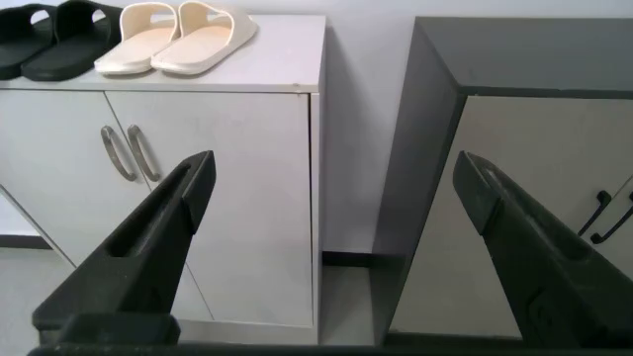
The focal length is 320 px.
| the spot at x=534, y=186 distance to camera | 42 centimetres |
